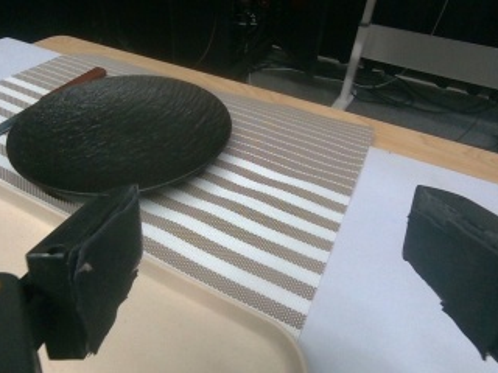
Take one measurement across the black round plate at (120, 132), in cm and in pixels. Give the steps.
True span ≈ 20.3 cm
Opposite edges: (6, 151), (228, 119)
Span in pixels = sqrt((228 - 6)^2 + (151 - 119)^2) = 224 px
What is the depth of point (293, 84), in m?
1.859
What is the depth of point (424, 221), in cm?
8.5
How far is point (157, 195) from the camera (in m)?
0.293
